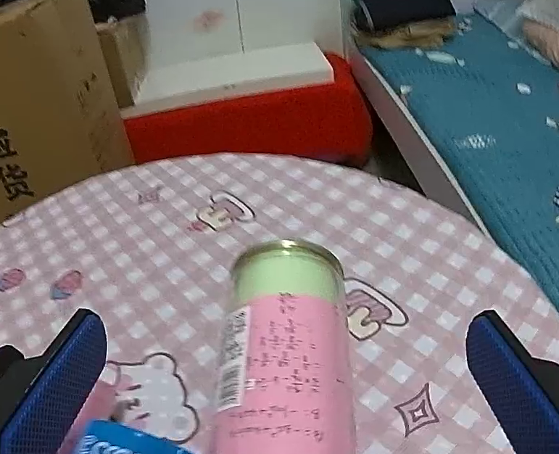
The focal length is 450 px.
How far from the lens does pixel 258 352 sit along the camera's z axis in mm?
197

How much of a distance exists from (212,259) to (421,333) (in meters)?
0.163

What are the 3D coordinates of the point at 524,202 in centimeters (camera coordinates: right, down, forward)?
(45.1, -3.7, 73.8)

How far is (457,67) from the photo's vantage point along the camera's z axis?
117.0 centimetres

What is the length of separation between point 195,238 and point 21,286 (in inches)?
6.31

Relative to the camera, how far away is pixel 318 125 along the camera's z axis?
1357 millimetres

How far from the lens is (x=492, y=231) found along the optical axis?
2.387ft

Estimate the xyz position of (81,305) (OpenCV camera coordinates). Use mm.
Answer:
(-151, 62, 316)

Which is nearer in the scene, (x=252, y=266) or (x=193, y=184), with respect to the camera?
(x=252, y=266)

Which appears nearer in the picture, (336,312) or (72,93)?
(336,312)

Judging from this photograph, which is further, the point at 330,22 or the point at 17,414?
the point at 330,22

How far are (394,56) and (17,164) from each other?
110.5 centimetres

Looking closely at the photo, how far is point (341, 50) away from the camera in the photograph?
5.207ft

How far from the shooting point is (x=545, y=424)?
6.9cm

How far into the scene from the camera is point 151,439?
0.172 meters

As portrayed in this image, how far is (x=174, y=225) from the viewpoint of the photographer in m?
0.374

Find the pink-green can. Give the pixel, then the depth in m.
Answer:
(286,370), 0.188 m

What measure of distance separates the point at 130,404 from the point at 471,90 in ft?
3.640
